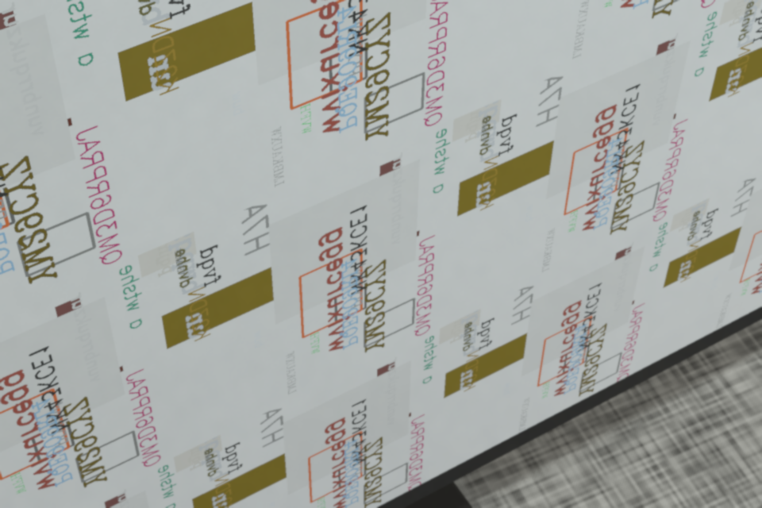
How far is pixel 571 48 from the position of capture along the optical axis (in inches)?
15.37

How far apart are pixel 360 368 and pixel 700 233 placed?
0.429ft

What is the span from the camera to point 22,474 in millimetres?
390

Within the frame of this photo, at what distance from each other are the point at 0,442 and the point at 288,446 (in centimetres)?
10.2

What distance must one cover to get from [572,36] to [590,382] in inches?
7.06

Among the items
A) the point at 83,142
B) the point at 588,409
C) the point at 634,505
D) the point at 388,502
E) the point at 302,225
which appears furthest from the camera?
the point at 634,505

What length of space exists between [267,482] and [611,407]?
27.2cm

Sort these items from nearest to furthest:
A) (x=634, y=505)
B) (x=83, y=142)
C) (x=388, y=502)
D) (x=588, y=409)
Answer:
1. (x=83, y=142)
2. (x=388, y=502)
3. (x=588, y=409)
4. (x=634, y=505)

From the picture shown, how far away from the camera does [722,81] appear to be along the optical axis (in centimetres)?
44.2

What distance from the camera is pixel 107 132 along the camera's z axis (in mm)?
322

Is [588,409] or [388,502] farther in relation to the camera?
[588,409]

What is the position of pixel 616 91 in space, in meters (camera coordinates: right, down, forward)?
(0.064, -0.044, 0.416)

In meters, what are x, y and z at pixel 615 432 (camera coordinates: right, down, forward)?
(0.106, 0.081, 0.685)

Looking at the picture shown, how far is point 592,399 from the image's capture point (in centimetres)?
54.5

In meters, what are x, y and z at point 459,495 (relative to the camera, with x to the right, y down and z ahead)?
(0.034, 0.103, 0.651)

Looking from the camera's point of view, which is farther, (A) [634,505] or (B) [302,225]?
(A) [634,505]

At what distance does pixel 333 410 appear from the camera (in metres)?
0.45

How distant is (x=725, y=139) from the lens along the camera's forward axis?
46.6cm

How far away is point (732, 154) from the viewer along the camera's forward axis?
1.558 feet

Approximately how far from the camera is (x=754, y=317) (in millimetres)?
572

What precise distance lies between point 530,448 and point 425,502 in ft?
0.20

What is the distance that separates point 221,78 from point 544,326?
190mm
